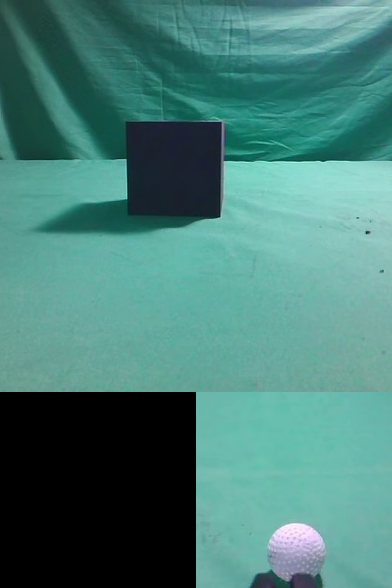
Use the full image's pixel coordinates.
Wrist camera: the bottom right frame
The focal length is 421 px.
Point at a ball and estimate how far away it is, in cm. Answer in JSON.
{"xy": [297, 551], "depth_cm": 27.3}
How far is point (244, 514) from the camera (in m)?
0.358
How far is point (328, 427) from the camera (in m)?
0.454
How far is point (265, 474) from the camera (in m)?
0.399
